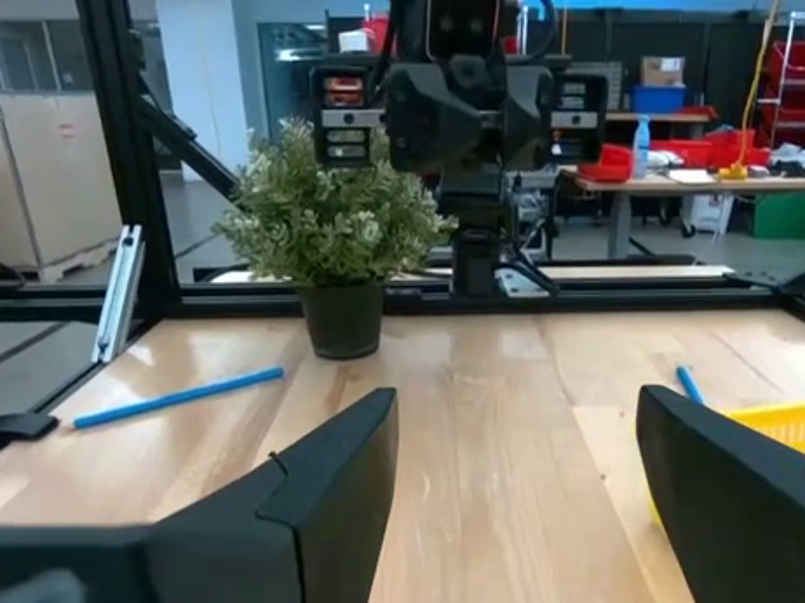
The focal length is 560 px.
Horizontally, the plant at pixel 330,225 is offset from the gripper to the left.
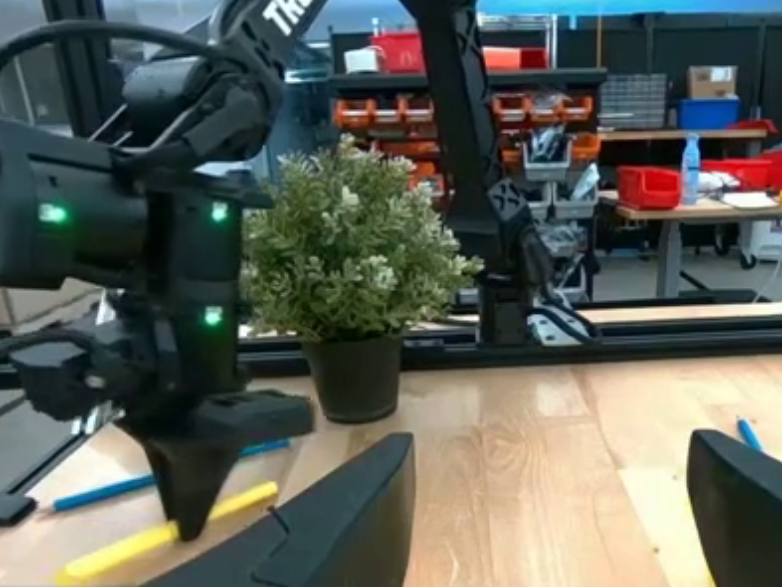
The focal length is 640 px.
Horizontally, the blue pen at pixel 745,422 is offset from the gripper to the right.
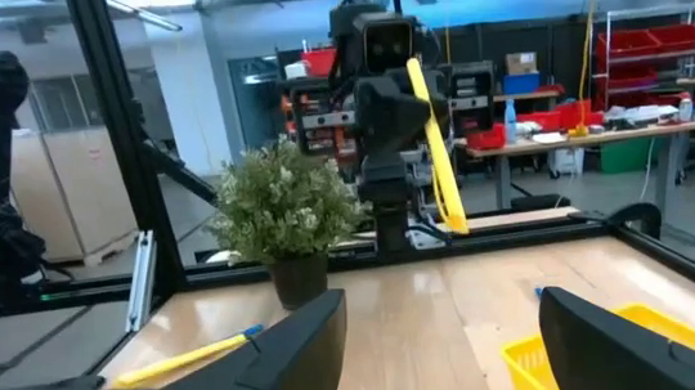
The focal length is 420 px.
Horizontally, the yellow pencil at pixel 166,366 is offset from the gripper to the left.
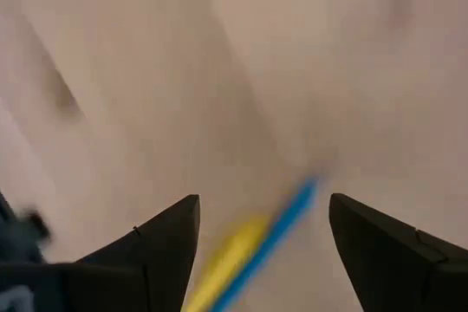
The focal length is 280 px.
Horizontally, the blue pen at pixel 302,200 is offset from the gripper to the right.
